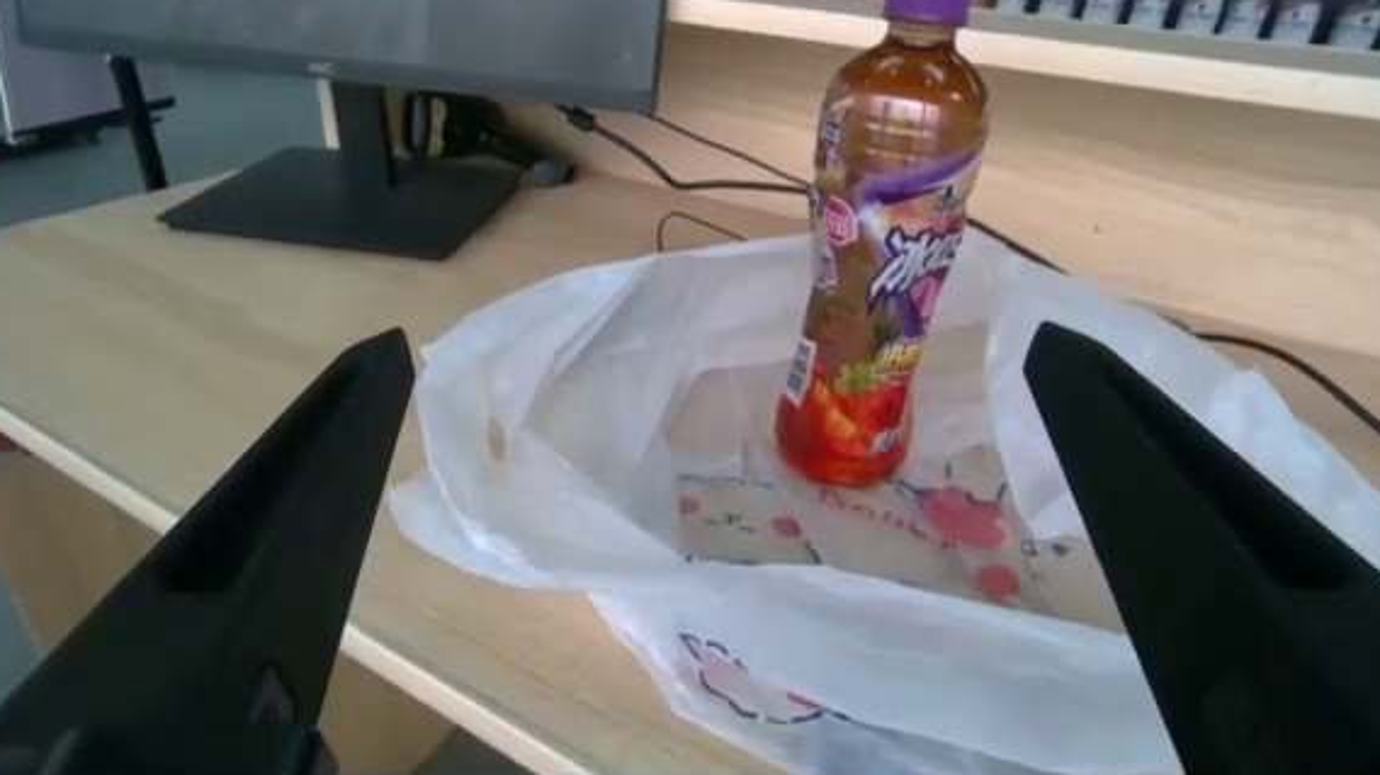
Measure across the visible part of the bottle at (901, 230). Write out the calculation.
Physical size ~ 5.9 cm
Edges: (812, 217), (961, 239)
Size in pixels = sqrt((961 - 812)**2 + (239 - 217)**2) = 151 px
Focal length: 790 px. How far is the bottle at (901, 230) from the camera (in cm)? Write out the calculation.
Distance from the camera = focal length * physical size / size in pixels = 790 * 5.9 / 151 = 30.9 cm
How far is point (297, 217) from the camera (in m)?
0.593
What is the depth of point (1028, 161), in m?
0.556
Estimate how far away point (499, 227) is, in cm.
61.5
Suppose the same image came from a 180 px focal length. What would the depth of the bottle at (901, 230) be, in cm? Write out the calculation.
Distance from the camera = focal length * physical size / size in pixels = 180 * 5.9 / 151 = 7.0 cm
